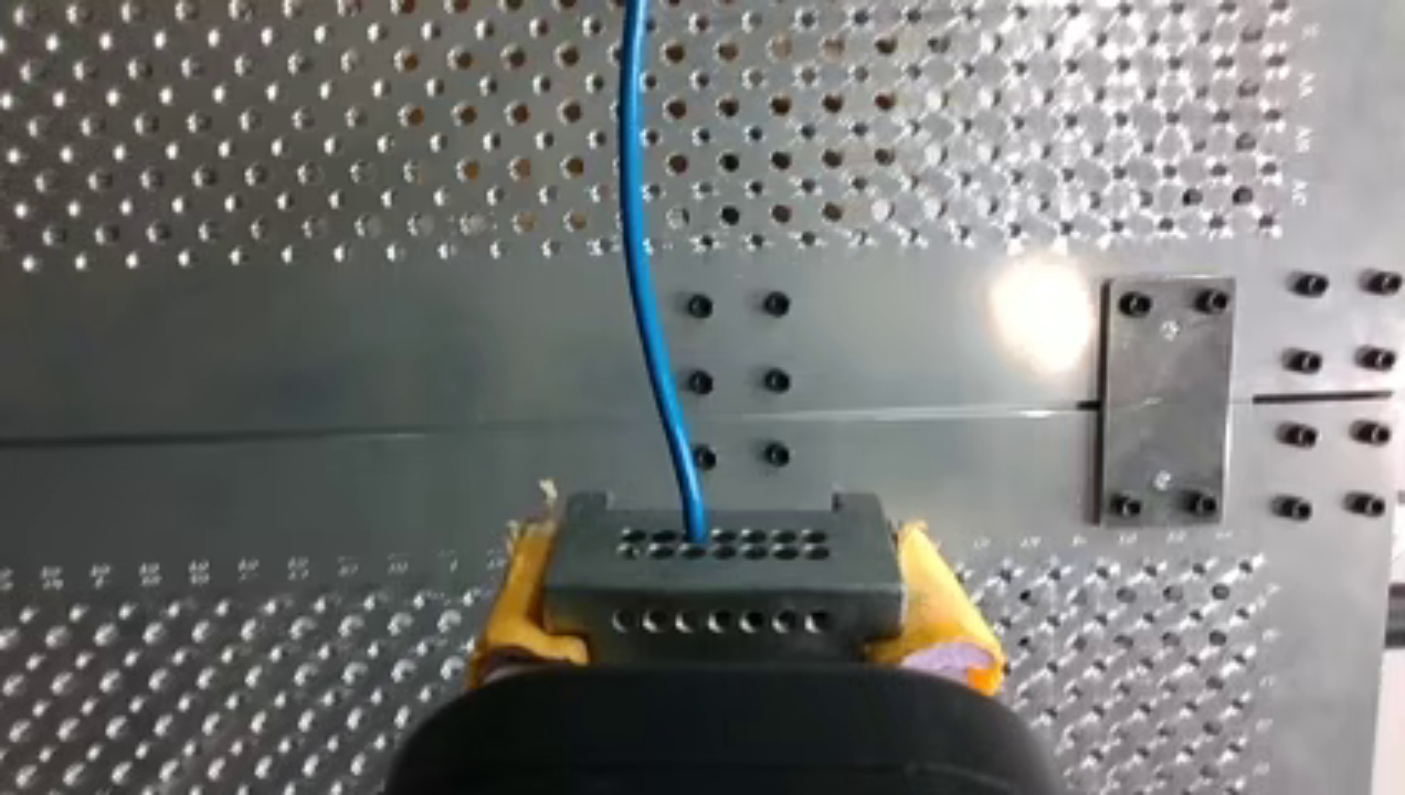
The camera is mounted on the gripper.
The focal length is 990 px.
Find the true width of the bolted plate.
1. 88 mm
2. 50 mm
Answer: 2
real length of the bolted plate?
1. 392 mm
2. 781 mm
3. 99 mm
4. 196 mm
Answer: 3
